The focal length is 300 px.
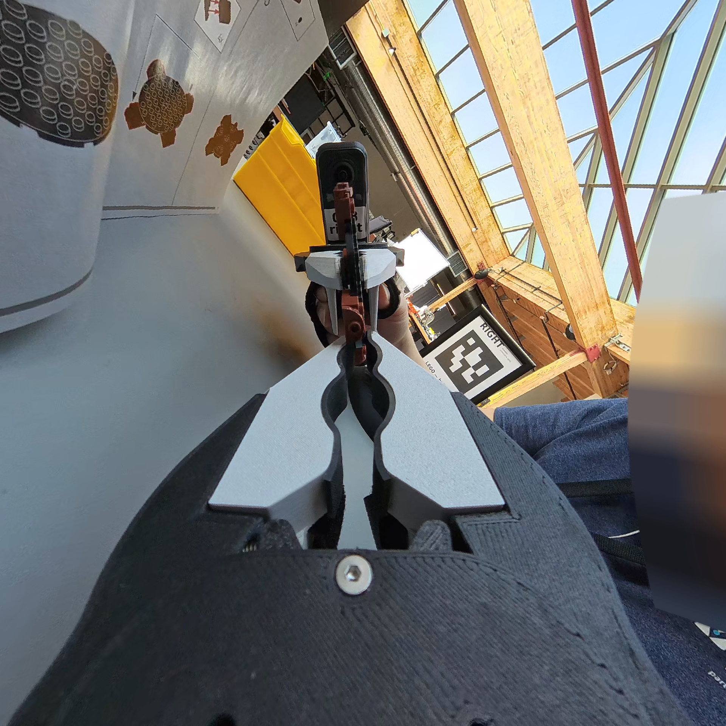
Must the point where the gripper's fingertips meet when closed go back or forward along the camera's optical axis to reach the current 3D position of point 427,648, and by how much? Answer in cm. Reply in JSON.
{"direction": "back", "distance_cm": 11.0}

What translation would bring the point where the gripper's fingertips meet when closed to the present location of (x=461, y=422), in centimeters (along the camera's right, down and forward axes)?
(2.8, 3.1, -6.8)

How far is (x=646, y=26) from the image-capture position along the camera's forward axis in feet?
12.59

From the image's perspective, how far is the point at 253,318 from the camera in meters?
0.25

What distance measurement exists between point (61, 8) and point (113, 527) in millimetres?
140

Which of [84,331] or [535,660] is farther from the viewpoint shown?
[84,331]

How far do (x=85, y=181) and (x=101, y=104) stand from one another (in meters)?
0.02

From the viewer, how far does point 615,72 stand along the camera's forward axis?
4230 mm

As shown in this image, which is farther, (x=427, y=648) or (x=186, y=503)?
(x=186, y=503)

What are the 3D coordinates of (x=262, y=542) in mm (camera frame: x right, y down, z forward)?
(-19, 34, 59)

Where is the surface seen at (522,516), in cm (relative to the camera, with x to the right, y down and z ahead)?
(3.2, 3.1, 6.2)

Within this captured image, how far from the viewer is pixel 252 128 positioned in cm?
26.7

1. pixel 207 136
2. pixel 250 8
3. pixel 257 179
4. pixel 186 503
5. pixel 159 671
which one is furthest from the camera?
pixel 257 179

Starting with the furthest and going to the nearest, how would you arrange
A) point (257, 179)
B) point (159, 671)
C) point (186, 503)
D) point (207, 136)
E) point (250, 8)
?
1. point (257, 179)
2. point (207, 136)
3. point (250, 8)
4. point (186, 503)
5. point (159, 671)

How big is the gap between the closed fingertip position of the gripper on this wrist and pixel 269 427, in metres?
0.08

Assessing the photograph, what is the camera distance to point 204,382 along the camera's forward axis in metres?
0.16

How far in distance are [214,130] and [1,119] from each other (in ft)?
0.60

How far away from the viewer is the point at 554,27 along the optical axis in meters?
3.97

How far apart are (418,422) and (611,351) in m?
6.11

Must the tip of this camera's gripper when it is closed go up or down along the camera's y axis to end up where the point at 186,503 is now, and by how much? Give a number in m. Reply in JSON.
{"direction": "down", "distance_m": 0.044}

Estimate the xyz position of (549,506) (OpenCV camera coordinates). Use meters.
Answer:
(0.039, 0.030, 0.064)

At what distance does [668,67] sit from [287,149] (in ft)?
21.12

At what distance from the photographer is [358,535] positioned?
20.7 cm

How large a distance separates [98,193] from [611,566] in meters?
0.44

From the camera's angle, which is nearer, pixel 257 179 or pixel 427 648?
pixel 427 648

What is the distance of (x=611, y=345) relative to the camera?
486.3 centimetres

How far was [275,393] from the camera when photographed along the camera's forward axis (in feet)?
0.31
